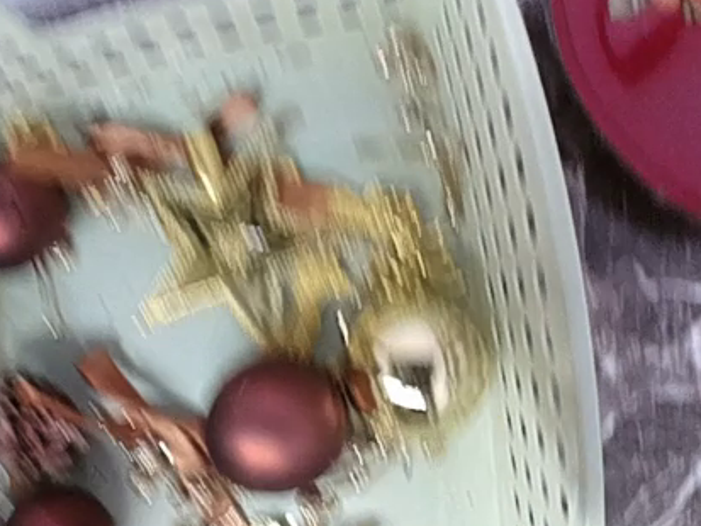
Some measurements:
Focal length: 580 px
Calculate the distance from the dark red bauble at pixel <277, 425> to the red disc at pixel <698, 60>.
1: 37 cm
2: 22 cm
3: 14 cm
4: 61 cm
2
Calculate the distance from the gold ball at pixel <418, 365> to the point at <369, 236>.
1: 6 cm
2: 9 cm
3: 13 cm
1
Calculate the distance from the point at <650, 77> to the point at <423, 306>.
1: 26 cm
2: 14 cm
2
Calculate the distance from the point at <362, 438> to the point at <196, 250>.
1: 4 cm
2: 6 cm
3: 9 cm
3
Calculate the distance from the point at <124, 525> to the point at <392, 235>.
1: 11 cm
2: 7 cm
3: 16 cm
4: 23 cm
3
